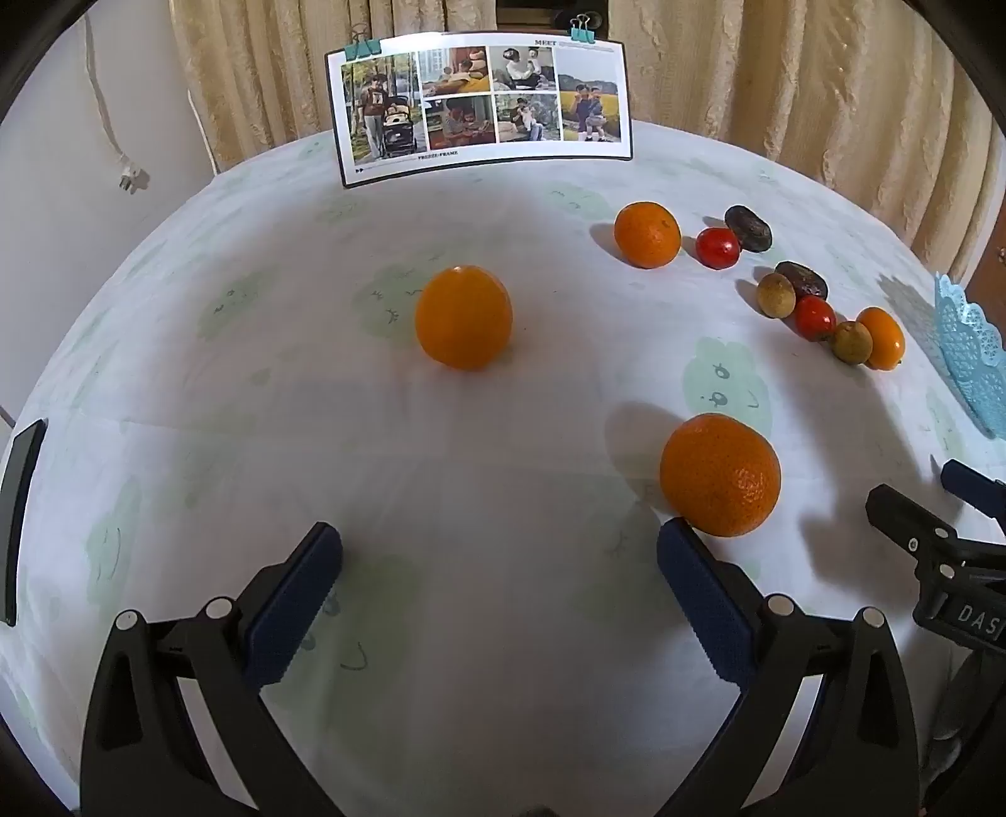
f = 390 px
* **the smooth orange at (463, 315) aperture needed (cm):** 3.6
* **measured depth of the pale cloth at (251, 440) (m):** 0.135
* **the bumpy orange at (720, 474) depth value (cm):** 9.2
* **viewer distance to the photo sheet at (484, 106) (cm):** 27.2
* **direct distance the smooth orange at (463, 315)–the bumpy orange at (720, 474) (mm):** 98
